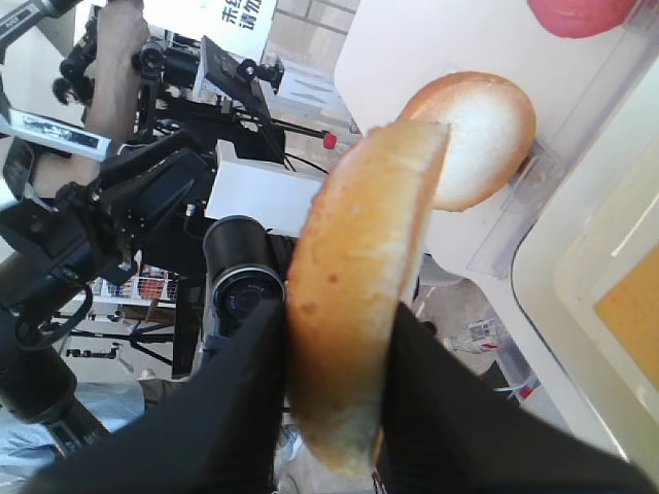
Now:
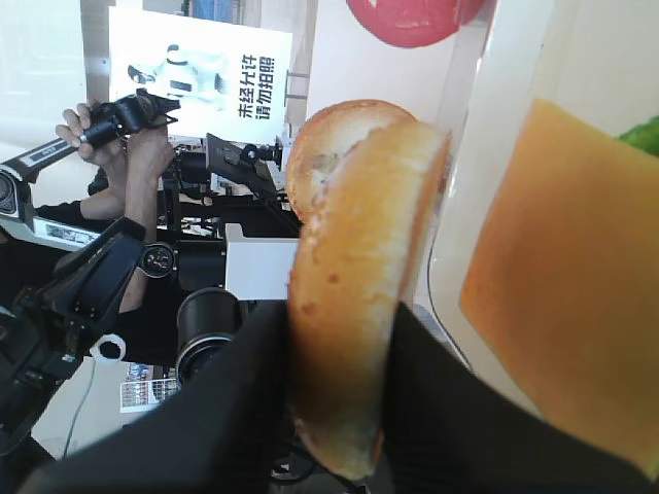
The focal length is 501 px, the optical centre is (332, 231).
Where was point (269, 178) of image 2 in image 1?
[262, 100]
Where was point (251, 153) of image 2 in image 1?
[250, 69]
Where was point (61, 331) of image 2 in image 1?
[108, 235]
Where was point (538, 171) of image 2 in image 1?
out of view
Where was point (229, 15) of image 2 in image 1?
out of view
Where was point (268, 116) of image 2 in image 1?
[252, 27]
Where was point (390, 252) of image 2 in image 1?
moved
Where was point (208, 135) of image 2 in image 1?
[205, 39]
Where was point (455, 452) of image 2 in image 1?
on the gripper
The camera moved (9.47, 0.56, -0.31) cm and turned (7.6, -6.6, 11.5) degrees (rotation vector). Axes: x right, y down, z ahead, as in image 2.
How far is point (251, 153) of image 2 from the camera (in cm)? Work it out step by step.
In image 1: (250, 69)
Lens distortion: small
Without the rotation = (250, 69) rotated by (-7.6, 6.6, -11.5) degrees = (287, 154)
Disparity in x = 287 - 251 = 36 px
Pixels from centre = 287 - 332 = -45 px
Depth = (focal length * move right - pixels from centre * move ahead) / disparity = (501 * 9.47 - (-45) * (-0.31)) / 36 = (4744.47 - 13.95) / 36 = 4730.52 / 36 = 131.4 cm
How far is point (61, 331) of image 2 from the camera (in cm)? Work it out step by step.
In image 1: (108, 235)
Lens distortion: small
Without the rotation = (108, 235) rotated by (-7.6, 6.6, -11.5) degrees = (183, 338)
Disparity in x = 183 - 61 = 122 px
Pixels from centre = 183 - 332 = -149 px
Depth = (focal length * move right - pixels from centre * move ahead) / disparity = (501 * 9.47 - (-149) * (-0.31)) / 122 = (4744.47 - 46.19) / 122 = 4698.28 / 122 = 38.5 cm
